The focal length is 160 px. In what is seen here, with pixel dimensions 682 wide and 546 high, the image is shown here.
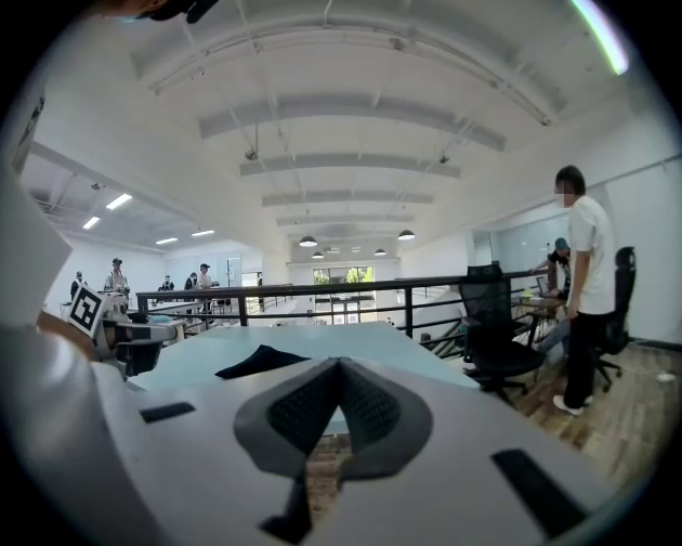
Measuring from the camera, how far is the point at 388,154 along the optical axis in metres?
3.256

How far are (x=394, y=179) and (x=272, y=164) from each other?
128.21 inches

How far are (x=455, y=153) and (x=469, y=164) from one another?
0.649m

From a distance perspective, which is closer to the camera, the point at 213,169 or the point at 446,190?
the point at 213,169

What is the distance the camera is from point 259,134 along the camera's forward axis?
229.9 centimetres

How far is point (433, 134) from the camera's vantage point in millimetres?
2438

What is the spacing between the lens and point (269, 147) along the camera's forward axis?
8.946 feet

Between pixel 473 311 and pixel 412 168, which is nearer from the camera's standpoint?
pixel 473 311

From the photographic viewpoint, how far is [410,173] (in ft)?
12.665

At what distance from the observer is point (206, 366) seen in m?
0.458

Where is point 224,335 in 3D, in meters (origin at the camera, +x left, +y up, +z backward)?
(0.711, -0.377, -0.837)

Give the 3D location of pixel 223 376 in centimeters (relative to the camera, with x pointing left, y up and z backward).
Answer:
(37.1, -32.4, -39.6)

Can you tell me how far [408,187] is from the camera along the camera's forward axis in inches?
180.96

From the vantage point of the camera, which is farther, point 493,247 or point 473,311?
point 493,247

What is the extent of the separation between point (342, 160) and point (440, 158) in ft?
6.981

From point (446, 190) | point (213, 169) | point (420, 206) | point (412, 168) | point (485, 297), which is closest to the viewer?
point (485, 297)

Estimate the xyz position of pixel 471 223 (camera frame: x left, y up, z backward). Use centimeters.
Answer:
(-351.5, 134.6, -362.7)

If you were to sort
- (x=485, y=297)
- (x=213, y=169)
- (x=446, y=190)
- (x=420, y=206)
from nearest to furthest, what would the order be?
(x=485, y=297)
(x=213, y=169)
(x=446, y=190)
(x=420, y=206)

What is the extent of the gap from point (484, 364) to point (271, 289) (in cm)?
172.4

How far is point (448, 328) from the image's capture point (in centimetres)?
290.4

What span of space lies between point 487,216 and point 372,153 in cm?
315.3

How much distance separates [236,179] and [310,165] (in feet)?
6.517

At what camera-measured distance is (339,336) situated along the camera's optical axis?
863 mm
